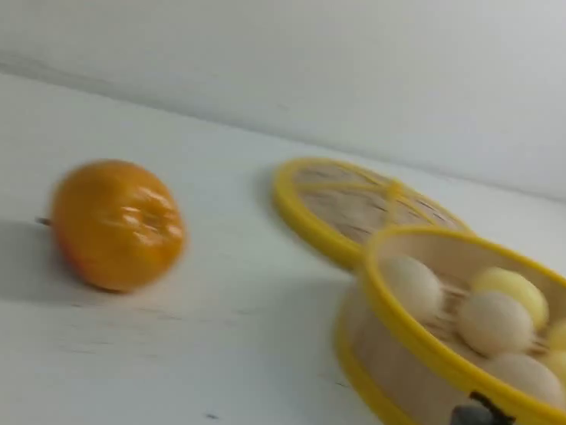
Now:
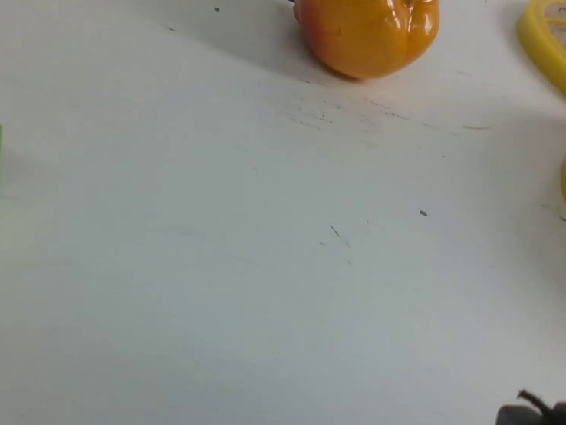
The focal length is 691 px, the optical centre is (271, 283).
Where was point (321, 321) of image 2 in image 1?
out of view
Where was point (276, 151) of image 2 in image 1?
[49, 392]
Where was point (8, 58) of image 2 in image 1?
out of view
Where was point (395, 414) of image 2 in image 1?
out of view
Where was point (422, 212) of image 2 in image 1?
[209, 415]
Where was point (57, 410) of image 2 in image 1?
out of view
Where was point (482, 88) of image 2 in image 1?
[248, 267]
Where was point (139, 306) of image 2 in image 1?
out of view
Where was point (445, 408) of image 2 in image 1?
out of view
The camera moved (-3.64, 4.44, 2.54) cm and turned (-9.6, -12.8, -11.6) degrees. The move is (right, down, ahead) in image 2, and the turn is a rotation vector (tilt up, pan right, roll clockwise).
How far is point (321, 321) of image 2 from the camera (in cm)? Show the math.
Same point in image 1: out of view, so can't triangulate
Depth by eye ≈ 27.5 cm
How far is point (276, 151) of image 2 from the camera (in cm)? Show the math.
Same point in image 1: (49, 392)
Lens distortion: small
Corrected for the turn = (49, 392) rotated by (9.6, 12.8, 11.6) degrees = (206, 244)
Disparity in y = 244 - 151 = 93 px
Pixels from centre = 244 - 283 = -39 px
Depth = (focal length · move down - pixels from centre · move ahead) / disparity = (691 · 4.44 - (-39) · 2.54) / 93 = (3068.04 - (-99.06)) / 93 = 3167.1 / 93 = 34.1 cm
